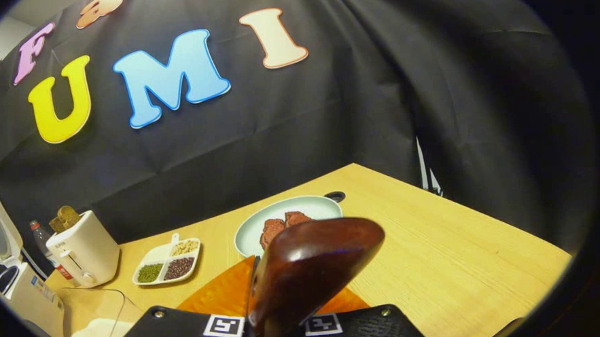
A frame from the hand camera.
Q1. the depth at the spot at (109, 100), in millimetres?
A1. 461

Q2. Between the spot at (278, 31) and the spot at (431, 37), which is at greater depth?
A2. spot at (278, 31)

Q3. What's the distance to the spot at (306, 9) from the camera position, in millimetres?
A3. 608

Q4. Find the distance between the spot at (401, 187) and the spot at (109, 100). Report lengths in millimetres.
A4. 857

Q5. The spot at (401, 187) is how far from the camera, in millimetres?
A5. 419

